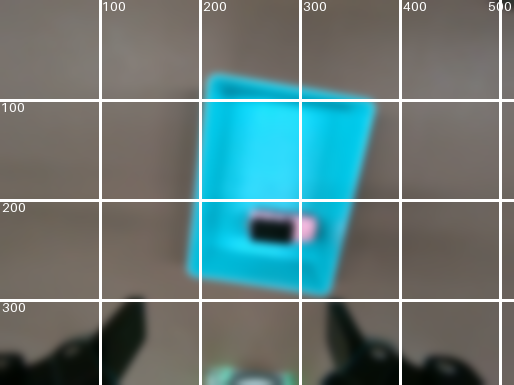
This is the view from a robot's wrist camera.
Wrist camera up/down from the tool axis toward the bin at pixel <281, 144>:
up
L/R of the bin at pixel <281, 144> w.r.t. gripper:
right
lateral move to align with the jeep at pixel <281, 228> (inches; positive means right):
2.1
